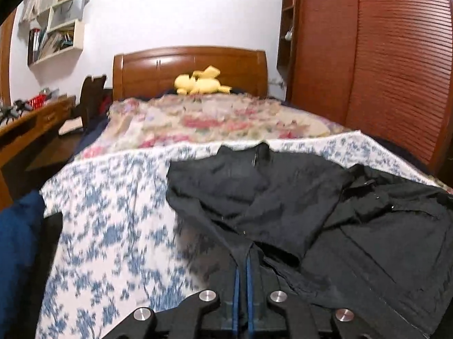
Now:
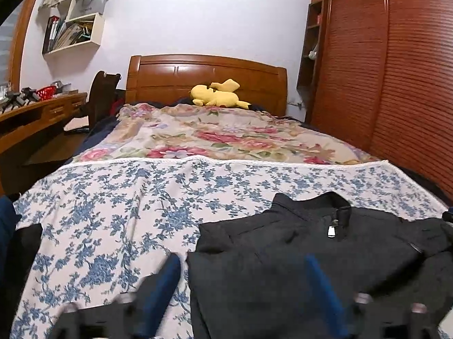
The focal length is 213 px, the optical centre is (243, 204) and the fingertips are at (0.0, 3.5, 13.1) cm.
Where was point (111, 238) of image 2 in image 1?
[118, 213]
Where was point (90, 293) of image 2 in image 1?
[107, 251]
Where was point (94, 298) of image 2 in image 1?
[109, 254]
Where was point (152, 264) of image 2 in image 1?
[150, 225]
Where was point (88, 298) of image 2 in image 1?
[105, 255]
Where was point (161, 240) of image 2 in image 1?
[156, 209]
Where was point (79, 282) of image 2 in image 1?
[97, 246]
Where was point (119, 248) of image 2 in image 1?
[124, 218]
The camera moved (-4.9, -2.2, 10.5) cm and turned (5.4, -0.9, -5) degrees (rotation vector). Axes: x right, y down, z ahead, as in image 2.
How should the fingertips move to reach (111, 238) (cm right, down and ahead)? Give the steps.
Match in image 1: (118, 213)
Lens distortion: too large to triangulate
Depth ≈ 28.4 cm
Right of the camera ≈ -20.8 cm
Down from the camera ≈ 5.3 cm
From the fingertips = (right, down, depth) - fingertips = (-20.8, 5.3, 28.4) - (0.0, 3.5, 13.1) = (-20.8, 1.8, 15.3) cm
Between the fingers? no
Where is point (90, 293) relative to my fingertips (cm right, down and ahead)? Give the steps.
Match in image 1: (107, 251)
Lens distortion: too large to triangulate
Depth ≈ 19.3 cm
Right of the camera ≈ -18.7 cm
Down from the camera ≈ 10.9 cm
From the fingertips = (right, down, depth) - fingertips = (-18.7, 10.9, 19.3) - (0.0, 3.5, 13.1) = (-18.7, 7.4, 6.2) cm
Between the fingers? no
